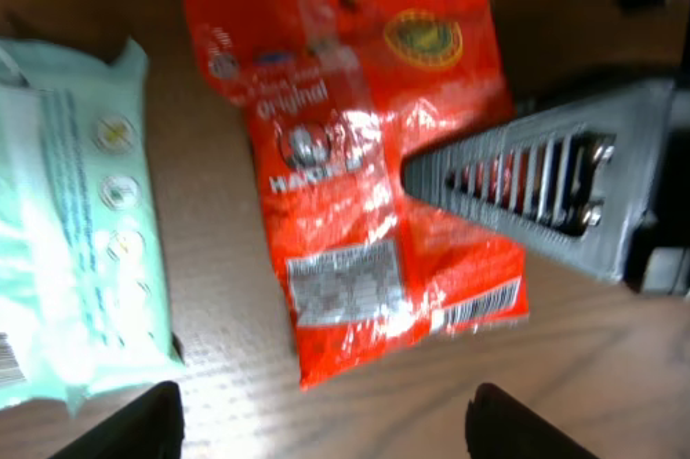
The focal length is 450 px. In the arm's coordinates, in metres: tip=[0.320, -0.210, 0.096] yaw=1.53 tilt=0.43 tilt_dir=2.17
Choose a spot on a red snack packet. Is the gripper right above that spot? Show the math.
Red snack packet: at (396, 274)
Spot straight below the gripper: (235, 280)
Offset right in the picture ≈ 0.060 m
Offset up in the picture ≈ 0.004 m
Picture right, in the arm's axes = (cos(yaw), sin(yaw)) = (cos(1.53), sin(1.53)) = (0.041, 0.999)
Picture up, in the arm's axes = (-sin(yaw), cos(yaw)) = (-0.999, 0.041)
Move = offset right × picture right + offset up × picture up = 0.060 × (0.041, 0.999) + 0.004 × (-0.999, 0.041) = (-0.002, 0.060) m
Goal = tip + move = (0.320, -0.210) + (-0.002, 0.060) = (0.318, -0.150) m
Distance to move = √((-0.002)² + 0.060²) = 0.060 m
Lined up (within 0.02 m)? 0.060 ≥ 0.02, so no
